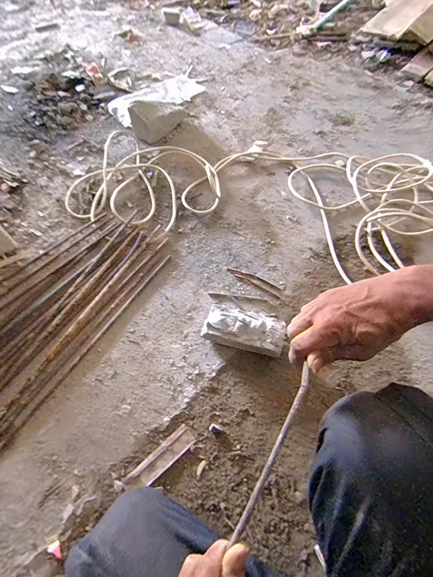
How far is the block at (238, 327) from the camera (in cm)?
68.8
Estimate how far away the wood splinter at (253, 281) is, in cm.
78.5
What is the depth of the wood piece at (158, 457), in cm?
59.3
